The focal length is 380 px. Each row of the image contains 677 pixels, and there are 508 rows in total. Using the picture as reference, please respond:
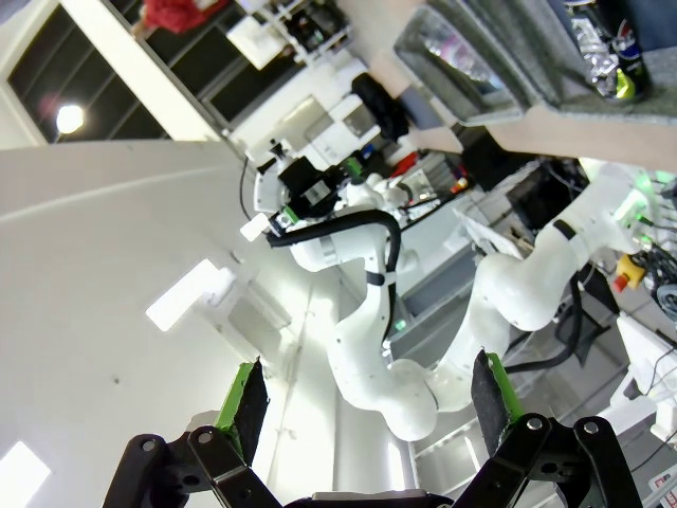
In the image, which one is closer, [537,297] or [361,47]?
[537,297]

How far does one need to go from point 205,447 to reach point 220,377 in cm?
232.3

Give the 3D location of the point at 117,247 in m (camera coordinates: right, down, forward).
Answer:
(-1.369, -0.110, 2.173)

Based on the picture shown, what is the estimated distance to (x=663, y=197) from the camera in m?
0.520

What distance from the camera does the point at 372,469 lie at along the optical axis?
2870 mm

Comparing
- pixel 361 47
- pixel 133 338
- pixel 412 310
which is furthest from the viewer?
pixel 412 310

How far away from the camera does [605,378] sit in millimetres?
2473

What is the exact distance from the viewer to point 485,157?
166.9 cm

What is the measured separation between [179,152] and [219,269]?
1680 mm

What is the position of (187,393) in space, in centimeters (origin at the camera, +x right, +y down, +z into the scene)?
(-79.8, 69.0, 190.8)

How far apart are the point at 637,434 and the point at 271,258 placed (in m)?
3.749

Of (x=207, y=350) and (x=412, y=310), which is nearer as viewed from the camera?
(x=207, y=350)

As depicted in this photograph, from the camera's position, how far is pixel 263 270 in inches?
150.13

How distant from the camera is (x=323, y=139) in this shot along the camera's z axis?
5.542 metres

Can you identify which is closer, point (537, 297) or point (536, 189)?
point (537, 297)

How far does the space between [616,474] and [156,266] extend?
8.709 ft

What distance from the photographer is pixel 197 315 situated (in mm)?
2439

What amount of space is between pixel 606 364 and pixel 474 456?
4.452 feet

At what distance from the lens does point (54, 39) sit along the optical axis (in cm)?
467.2

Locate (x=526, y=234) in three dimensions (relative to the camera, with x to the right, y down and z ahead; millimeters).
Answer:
(1444, -229, 2708)

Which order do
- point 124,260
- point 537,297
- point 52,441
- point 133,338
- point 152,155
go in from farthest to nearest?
point 152,155, point 124,260, point 133,338, point 52,441, point 537,297

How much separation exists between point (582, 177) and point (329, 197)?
233.0cm

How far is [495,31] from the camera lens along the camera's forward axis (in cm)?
35.4
